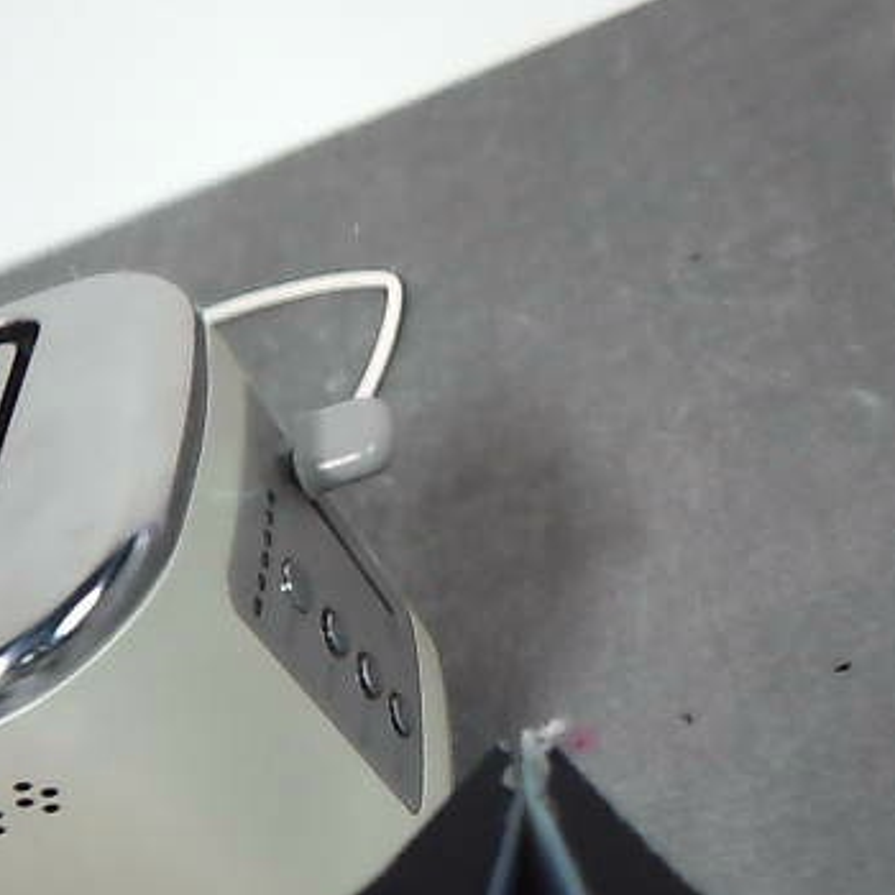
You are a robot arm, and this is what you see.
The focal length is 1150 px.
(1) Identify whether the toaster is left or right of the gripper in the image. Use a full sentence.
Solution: Aligning the TCP with the toaster requires a shift to the left.
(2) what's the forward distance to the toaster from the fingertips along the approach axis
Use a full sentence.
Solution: The gripper's remaining advance to be level with the toaster is 9.0 centimetres.
